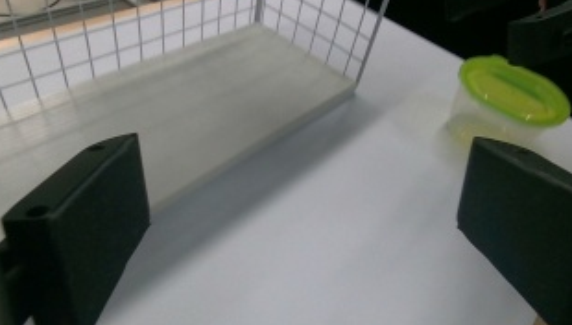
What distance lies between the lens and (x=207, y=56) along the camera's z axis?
0.414 m

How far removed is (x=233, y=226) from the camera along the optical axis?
0.958ft

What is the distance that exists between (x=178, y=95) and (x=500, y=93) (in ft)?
0.996

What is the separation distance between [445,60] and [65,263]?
0.556m

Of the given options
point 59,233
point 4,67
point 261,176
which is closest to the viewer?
point 59,233

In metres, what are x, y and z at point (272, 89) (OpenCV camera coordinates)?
(-0.014, -0.071, 0.394)

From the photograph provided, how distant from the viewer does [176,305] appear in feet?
0.800

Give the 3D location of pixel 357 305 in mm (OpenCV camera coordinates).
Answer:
(47, 96, 267)

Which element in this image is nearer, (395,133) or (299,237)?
(299,237)

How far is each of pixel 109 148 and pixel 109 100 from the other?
0.280m

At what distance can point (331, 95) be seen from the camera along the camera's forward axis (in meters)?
0.406

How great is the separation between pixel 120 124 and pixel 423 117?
305 millimetres

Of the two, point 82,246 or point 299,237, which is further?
point 299,237

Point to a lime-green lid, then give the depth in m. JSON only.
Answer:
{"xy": [512, 93], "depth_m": 0.390}

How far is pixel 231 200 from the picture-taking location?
309 millimetres

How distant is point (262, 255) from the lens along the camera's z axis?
0.280m

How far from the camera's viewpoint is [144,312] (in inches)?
9.31

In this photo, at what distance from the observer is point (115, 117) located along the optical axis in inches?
12.85
